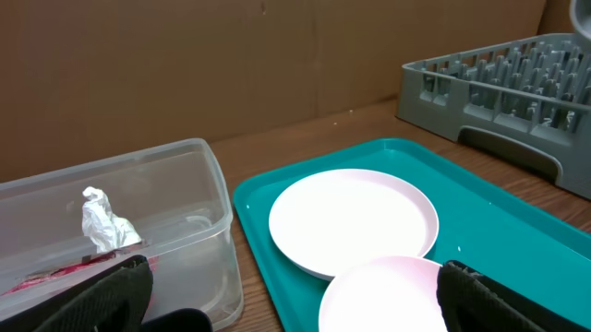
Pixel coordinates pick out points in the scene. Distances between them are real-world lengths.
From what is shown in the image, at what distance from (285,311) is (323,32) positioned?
0.52 meters

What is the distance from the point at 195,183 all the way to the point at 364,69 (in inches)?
18.09

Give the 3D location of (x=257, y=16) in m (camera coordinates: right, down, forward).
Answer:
(-0.070, -0.270, 0.534)

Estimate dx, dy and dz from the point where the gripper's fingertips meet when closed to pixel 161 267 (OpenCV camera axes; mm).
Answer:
(-94, 37, 114)

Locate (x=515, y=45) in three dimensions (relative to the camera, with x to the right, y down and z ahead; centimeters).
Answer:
(50.8, -28.1, 68.7)

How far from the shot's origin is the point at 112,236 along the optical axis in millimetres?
277

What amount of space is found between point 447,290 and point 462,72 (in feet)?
2.20

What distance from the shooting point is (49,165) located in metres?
0.53

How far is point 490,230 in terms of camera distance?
325 millimetres

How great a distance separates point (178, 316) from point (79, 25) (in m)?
0.47

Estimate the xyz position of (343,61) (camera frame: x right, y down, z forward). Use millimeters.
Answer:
(101, -223, 632)

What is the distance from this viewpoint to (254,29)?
1.776ft

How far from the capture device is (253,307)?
0.898 feet

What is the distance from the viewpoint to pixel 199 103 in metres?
0.57

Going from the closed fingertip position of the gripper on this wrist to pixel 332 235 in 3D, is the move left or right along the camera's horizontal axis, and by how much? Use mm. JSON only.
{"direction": "right", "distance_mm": 42}

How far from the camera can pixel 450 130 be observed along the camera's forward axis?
0.51 m

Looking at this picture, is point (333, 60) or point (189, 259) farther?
point (333, 60)

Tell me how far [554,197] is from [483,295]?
39.8 centimetres

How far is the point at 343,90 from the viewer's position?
0.66 metres

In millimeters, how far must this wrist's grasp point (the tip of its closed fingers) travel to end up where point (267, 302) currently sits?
206

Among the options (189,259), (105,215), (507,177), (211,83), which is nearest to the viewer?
(189,259)

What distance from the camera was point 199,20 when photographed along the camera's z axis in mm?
505

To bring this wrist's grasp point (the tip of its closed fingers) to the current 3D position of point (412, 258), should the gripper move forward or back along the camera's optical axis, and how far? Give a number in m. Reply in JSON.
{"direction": "forward", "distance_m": 0.145}

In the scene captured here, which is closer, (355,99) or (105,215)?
(105,215)

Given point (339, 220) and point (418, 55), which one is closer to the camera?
point (339, 220)

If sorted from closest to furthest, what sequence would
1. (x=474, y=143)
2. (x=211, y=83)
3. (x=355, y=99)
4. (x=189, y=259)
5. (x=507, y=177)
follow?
(x=189, y=259), (x=507, y=177), (x=474, y=143), (x=211, y=83), (x=355, y=99)

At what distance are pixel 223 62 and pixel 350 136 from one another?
10.72 inches
